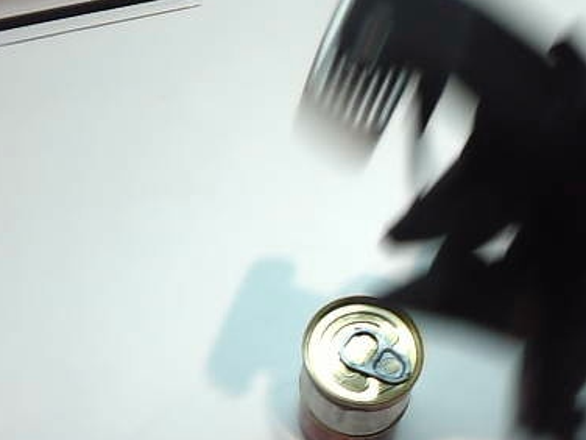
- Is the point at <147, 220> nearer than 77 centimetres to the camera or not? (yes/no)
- yes
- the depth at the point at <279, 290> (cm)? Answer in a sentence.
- The distance between the camera and the point at <279, 290> comes out to 41.0 centimetres.
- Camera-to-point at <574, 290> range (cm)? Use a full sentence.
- From where the picture was taken, the point at <574, 290> is about 19.4 centimetres away.
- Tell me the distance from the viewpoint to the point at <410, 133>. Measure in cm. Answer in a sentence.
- The distance between the camera and the point at <410, 133> comes out to 48.8 centimetres.
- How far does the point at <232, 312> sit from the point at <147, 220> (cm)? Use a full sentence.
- The vector from the point at <147, 220> to the point at <232, 312> has a length of 8.2 centimetres.
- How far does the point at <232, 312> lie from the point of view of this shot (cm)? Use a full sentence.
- The point at <232, 312> has a depth from the camera of 40.1 centimetres.
